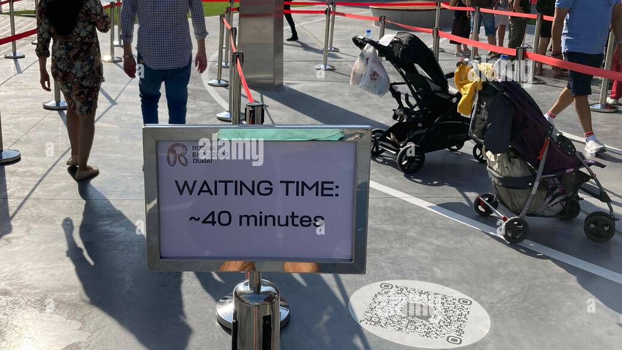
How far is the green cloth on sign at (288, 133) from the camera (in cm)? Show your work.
Edge pixels: (216, 134), (345, 134)
Physical size ≈ 38.4 cm
Apparent size = 345 - 216 = 129 px
Focal length ≈ 690 px
Distance from the camera = focal length * physical size / apparent size = 690 * 38.4 / 129 = 205.4 cm
